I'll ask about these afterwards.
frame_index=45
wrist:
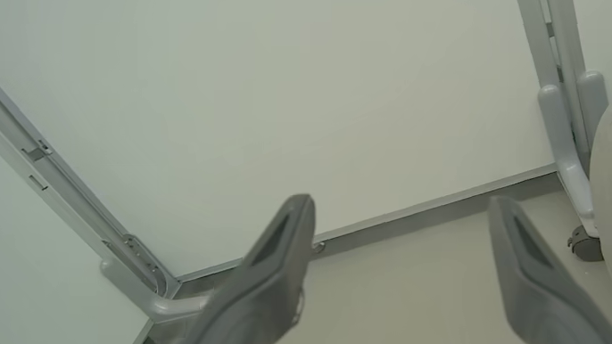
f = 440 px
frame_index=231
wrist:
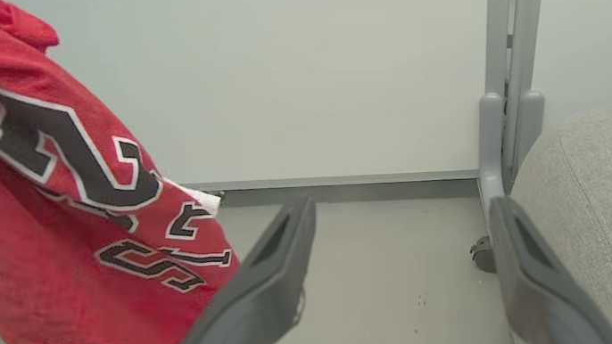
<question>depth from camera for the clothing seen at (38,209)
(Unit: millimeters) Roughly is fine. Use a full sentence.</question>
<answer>The depth of the clothing seen at (38,209) is 235 mm.</answer>
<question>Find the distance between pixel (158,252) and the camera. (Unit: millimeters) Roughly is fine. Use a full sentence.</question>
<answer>The depth of pixel (158,252) is 273 mm.</answer>
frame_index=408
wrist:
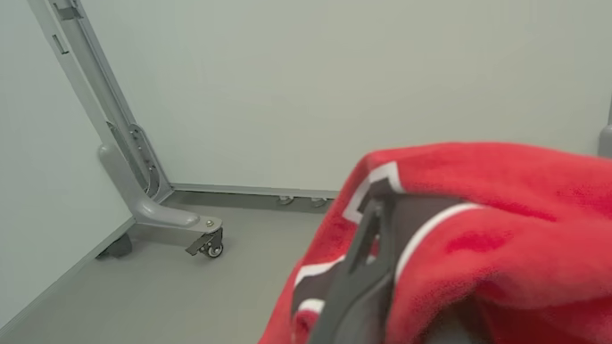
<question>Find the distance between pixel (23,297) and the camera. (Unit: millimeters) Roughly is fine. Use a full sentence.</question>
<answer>Pixel (23,297) appears at a camera distance of 836 mm.</answer>
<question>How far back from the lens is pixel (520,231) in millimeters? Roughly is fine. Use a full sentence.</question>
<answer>Seen from the camera, pixel (520,231) lies at a depth of 69 mm.</answer>
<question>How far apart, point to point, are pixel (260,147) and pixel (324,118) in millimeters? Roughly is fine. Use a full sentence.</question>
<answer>Going straight from pixel (260,147) to pixel (324,118) covers 175 mm.</answer>
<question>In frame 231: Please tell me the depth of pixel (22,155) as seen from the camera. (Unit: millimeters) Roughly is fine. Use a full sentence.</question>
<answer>From the look of it, pixel (22,155) is 210 mm from the camera.</answer>
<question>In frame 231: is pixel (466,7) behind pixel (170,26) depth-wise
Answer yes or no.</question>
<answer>No.</answer>
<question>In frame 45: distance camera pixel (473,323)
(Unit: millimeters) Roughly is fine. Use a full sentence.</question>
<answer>From where the picture was taken, pixel (473,323) is about 669 mm away.</answer>
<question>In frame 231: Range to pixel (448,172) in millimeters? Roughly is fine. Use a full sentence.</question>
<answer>Pixel (448,172) has a depth from the camera of 807 mm.</answer>
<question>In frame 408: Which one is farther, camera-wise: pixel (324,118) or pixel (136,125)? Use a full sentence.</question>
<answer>Of pixel (324,118) and pixel (136,125), the one farther from the camera is pixel (136,125).</answer>
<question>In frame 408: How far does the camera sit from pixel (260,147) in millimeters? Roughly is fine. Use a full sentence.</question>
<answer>From where the picture was taken, pixel (260,147) is about 942 mm away.</answer>
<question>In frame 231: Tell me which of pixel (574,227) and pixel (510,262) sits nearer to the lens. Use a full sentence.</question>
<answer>Of pixel (574,227) and pixel (510,262), the one in front from the camera's view is pixel (510,262).</answer>
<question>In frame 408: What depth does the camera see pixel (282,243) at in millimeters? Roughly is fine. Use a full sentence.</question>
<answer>Pixel (282,243) lies at roughly 945 mm from the camera.</answer>
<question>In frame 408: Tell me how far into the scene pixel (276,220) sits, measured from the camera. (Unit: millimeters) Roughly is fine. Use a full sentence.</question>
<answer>Pixel (276,220) lies at roughly 1023 mm from the camera.</answer>
